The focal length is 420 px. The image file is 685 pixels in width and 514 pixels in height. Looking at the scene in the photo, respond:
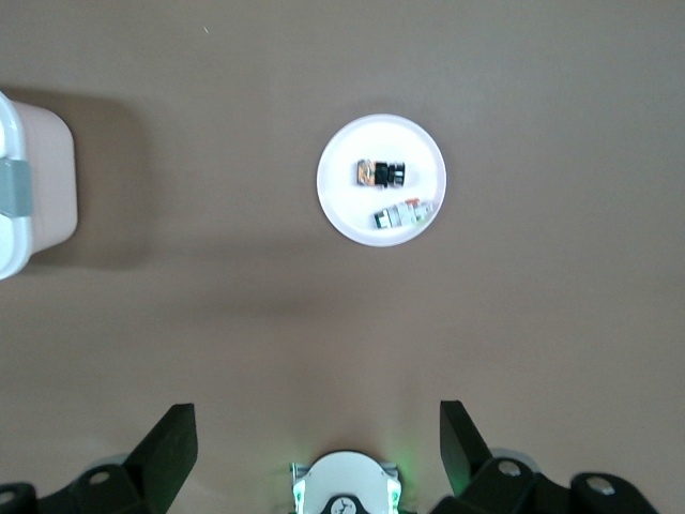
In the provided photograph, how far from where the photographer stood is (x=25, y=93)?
23.21 inches

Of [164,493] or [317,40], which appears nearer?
[164,493]

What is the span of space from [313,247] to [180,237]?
20.4 cm

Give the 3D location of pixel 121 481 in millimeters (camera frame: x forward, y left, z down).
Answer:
(102, 55, 55)

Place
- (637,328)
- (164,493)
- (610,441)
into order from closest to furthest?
(164,493)
(637,328)
(610,441)

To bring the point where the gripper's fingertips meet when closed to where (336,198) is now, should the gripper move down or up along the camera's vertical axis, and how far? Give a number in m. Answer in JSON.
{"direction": "up", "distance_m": 0.148}

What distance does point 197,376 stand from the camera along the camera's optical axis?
2.249ft

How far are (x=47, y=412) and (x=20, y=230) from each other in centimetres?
39.8

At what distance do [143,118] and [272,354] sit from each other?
407 millimetres

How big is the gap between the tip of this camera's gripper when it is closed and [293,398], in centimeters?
56.1

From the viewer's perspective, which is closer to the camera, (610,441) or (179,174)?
(179,174)

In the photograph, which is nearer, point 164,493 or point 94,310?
point 164,493

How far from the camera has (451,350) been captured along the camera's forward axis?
26.27 inches

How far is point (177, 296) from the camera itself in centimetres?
65.4

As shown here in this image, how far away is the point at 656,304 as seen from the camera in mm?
643

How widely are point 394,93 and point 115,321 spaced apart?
0.560 m

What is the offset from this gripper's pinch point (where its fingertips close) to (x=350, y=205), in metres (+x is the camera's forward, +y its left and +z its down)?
(0.449, -0.019, -0.139)

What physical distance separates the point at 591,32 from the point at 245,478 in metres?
0.881

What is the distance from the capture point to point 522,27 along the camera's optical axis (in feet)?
1.833

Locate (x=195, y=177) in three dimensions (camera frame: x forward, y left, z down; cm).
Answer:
(61.2, 22.1, -12.1)

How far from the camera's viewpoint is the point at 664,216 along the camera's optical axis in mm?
612

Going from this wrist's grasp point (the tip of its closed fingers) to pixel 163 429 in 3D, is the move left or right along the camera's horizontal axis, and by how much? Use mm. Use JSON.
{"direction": "left", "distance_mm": 45}

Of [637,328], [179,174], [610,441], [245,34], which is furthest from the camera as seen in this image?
[610,441]

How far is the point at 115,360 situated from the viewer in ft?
2.235

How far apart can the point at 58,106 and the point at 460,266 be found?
63.7 centimetres

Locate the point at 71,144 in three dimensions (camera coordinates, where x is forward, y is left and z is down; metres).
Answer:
(0.588, 0.392, -0.164)

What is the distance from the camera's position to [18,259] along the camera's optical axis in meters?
0.489
